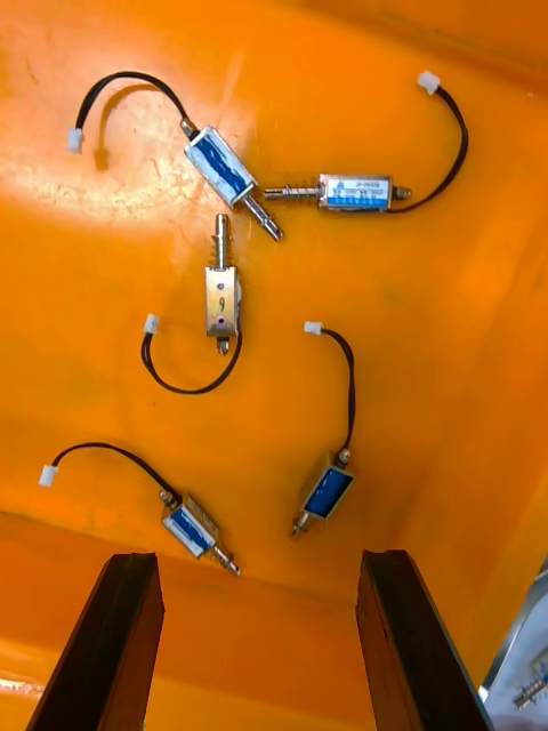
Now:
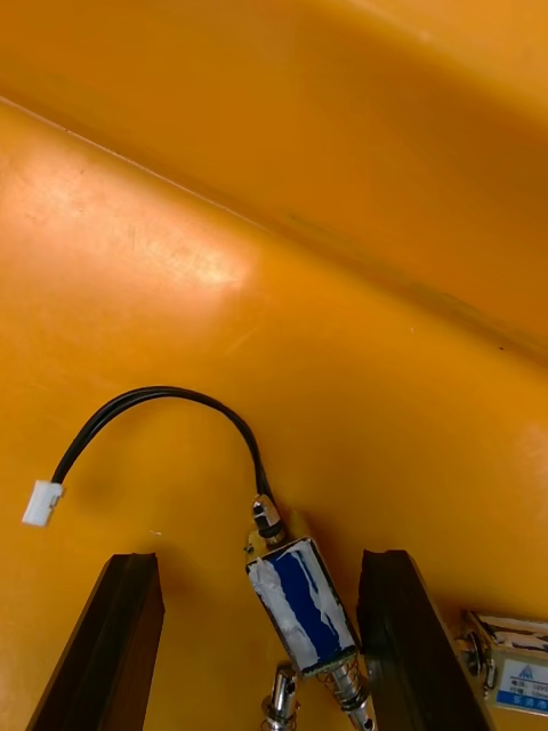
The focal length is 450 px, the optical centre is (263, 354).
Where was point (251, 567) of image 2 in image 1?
[187, 150]
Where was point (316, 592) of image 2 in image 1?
[225, 158]
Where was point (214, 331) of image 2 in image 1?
[152, 35]
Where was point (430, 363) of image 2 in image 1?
[279, 33]
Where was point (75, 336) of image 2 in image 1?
[76, 52]
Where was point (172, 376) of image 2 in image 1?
[134, 67]
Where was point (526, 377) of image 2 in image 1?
[339, 31]
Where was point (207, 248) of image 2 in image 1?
out of view
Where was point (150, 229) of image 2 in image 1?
out of view
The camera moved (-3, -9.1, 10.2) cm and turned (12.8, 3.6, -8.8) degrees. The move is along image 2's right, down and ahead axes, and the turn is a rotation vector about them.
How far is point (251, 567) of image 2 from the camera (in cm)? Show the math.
In image 1: (187, 150)
Lens distortion: small
Corrected for the turn = (187, 150) rotated by (-12.8, -3.6, 8.8) degrees = (187, 250)
Disparity in y = 250 − 567 = -317 px
Pixels from centre = 250 − 354 = -104 px
Depth = (focal length × move down − pixels from centre × move ahead) / disparity = (450 × (-9.1) − (-104) × 10.2) / (-317) = (-4095 − (-1060.8)) / (-317) = -3034.2 / (-317) = 9.6 cm
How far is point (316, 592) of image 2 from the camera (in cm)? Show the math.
In image 1: (225, 158)
Lens distortion: small
Corrected for the turn = (225, 158) rotated by (-12.8, -3.6, 8.8) degrees = (221, 262)
Disparity in y = 262 − 592 = -330 px
Pixels from centre = 262 − 354 = -92 px
Depth = (focal length × move down − pixels from centre × move ahead) / disparity = (450 × (-9.1) − (-92) × 10.2) / (-330) = (-4095 − (-938.4)) / (-330) = -3156.6 / (-330) = 9.6 cm
